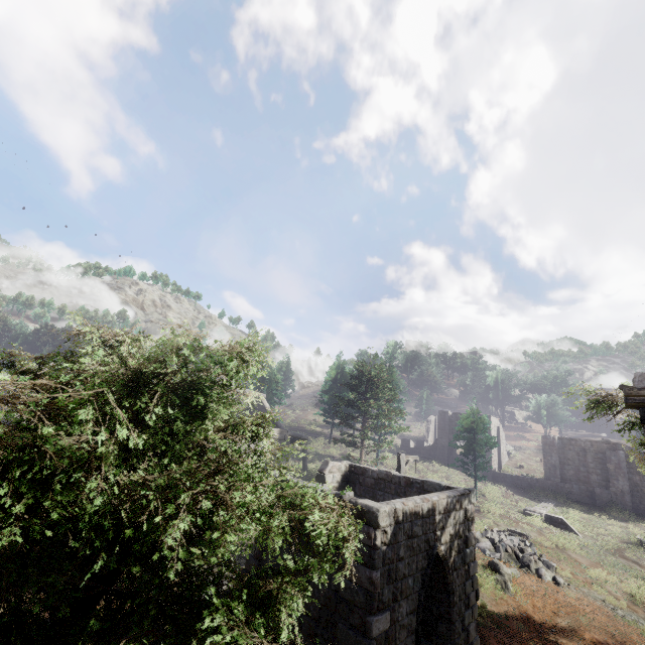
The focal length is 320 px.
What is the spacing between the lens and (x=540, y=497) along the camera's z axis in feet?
101

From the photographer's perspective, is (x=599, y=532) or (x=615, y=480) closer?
(x=599, y=532)

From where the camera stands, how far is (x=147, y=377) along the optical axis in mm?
4340

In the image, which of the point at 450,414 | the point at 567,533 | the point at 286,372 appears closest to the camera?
the point at 567,533

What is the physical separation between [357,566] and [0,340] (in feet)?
355

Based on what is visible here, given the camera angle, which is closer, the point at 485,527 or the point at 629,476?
the point at 485,527

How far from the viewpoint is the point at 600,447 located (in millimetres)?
30938

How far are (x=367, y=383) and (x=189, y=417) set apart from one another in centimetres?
2288

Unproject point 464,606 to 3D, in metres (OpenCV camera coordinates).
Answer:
(4.40, 8.82, 10.03)

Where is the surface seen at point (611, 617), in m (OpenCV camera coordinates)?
(12.41, 12.67, 13.86)

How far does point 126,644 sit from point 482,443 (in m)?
28.1

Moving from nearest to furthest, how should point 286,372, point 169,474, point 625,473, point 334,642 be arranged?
point 169,474 < point 334,642 < point 625,473 < point 286,372

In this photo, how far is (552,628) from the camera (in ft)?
40.7

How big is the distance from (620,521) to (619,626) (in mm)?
18657

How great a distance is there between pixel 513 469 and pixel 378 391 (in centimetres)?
2582

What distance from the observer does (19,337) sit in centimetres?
7388

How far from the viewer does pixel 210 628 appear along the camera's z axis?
3.66 m

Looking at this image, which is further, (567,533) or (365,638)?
(567,533)

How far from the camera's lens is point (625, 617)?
14133mm

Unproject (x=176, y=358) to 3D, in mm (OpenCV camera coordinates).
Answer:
(-1857, 456, 4113)

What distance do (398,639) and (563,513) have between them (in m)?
27.6

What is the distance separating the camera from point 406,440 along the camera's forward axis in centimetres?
4181

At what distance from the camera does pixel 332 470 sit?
14.4m
